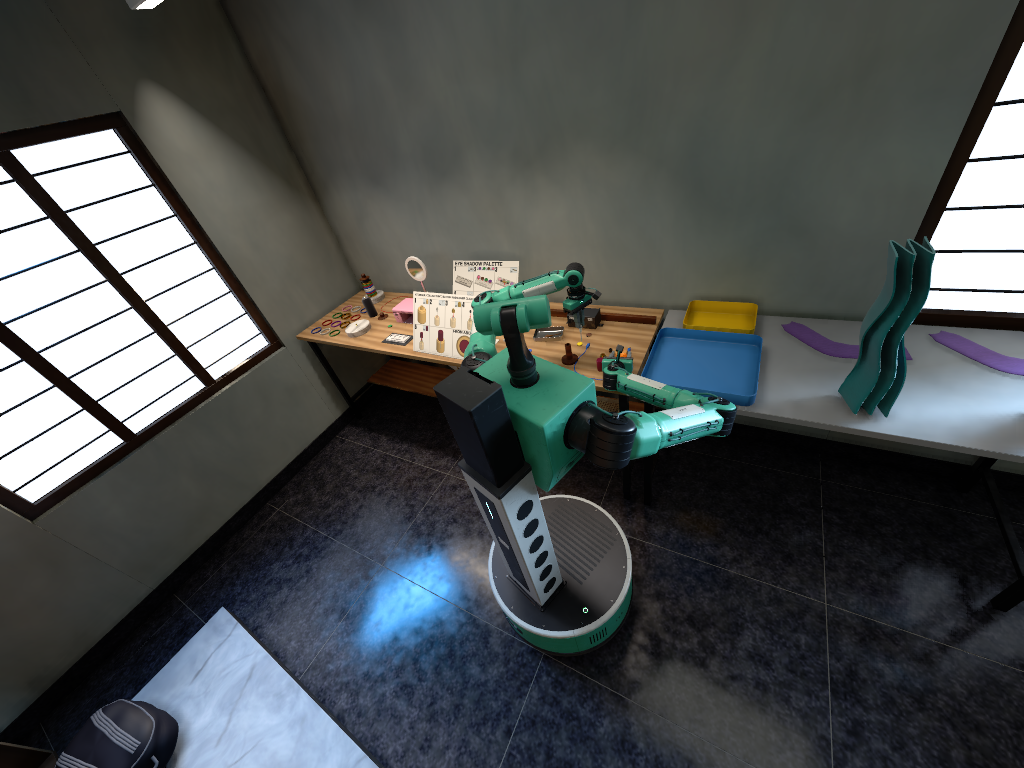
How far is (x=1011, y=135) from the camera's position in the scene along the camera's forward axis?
1.099 meters

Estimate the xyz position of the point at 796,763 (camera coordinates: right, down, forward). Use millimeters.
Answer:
(873, 1164, 1192)

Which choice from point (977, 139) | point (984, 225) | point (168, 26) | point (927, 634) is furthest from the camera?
point (168, 26)

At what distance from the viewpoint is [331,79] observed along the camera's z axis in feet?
6.211

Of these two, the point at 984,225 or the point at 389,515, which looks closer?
the point at 984,225

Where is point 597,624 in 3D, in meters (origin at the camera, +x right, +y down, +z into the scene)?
(0.297, 0.835, 1.350)

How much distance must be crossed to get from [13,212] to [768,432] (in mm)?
3437

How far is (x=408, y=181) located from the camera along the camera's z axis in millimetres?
2066

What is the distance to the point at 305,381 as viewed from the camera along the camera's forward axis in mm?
2602

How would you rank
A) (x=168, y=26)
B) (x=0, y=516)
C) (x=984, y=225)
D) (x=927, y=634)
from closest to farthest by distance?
(x=984, y=225), (x=927, y=634), (x=0, y=516), (x=168, y=26)

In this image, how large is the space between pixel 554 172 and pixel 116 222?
1988 mm

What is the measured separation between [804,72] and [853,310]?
852 mm

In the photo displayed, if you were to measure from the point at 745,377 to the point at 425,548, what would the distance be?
1673 mm

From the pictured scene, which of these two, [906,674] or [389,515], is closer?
[906,674]

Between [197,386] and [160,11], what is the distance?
5.668 feet

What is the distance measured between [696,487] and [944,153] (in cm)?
148.7

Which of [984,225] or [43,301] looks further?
[43,301]

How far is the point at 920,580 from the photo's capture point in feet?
4.840

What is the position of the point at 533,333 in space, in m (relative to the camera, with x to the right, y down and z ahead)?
(0.106, -0.248, 1.911)

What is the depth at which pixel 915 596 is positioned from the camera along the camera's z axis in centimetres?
144.2

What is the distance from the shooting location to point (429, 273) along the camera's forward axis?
243.5 cm

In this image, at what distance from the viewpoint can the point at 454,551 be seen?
196.6 cm

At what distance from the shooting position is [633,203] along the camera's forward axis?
161.7cm
